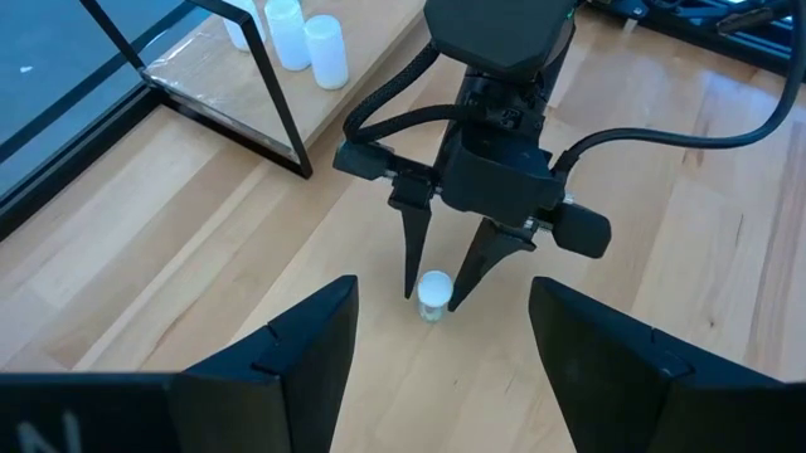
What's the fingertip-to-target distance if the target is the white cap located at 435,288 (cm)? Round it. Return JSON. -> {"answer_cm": 19}
